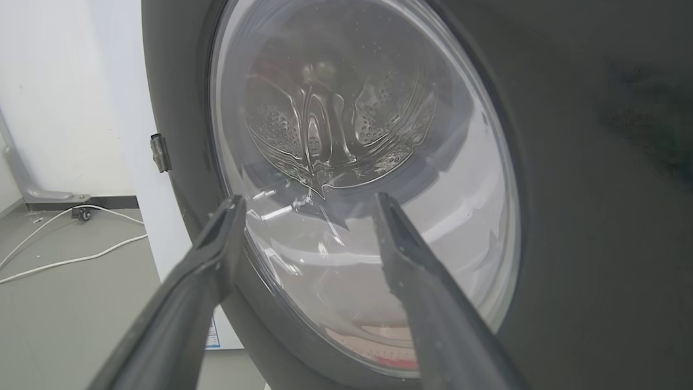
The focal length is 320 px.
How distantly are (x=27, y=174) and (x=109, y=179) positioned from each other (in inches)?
11.11

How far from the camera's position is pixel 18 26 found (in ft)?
2.517

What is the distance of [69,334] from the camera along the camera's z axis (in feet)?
2.166

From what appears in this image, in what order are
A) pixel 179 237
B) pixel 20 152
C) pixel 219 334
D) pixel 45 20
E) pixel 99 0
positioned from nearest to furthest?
1. pixel 99 0
2. pixel 179 237
3. pixel 219 334
4. pixel 45 20
5. pixel 20 152

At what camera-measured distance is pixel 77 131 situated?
3.064 feet

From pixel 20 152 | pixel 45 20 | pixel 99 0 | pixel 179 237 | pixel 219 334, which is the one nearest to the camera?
pixel 99 0

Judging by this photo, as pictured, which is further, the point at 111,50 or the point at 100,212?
the point at 100,212

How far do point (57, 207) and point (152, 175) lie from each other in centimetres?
96.1

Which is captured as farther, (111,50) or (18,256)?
(18,256)

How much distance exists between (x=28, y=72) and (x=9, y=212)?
491 millimetres

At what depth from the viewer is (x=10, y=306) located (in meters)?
0.705

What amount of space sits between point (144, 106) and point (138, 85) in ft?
0.088

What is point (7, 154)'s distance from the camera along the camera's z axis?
0.917m

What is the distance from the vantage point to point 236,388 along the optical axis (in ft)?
1.934

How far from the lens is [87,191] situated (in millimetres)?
1035

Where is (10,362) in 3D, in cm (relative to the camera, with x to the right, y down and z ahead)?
(-70.0, 35.3, 58.7)

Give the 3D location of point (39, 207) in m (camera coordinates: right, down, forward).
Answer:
(-1.092, 0.047, 1.025)

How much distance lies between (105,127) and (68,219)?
14.63 inches

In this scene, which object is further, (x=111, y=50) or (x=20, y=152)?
(x=20, y=152)

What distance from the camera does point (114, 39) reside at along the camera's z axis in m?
0.338

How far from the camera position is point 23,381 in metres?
0.559

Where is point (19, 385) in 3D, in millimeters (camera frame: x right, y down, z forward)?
(-639, 376, 553)

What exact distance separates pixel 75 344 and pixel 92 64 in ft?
2.437
